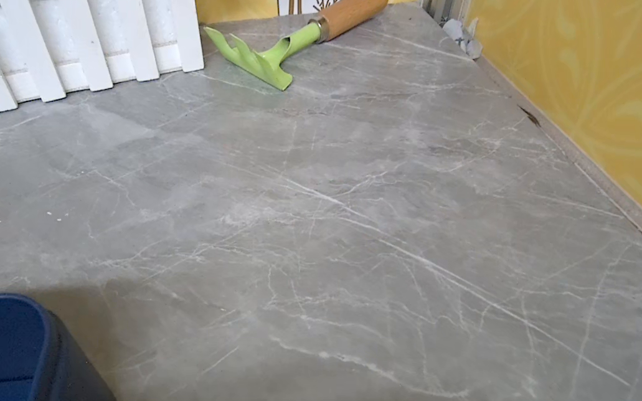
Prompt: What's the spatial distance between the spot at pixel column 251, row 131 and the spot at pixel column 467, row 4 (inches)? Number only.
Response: 11.3

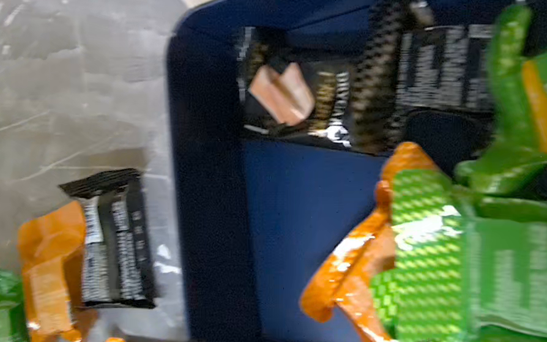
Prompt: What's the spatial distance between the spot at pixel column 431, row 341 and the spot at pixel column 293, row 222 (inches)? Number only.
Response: 3.3

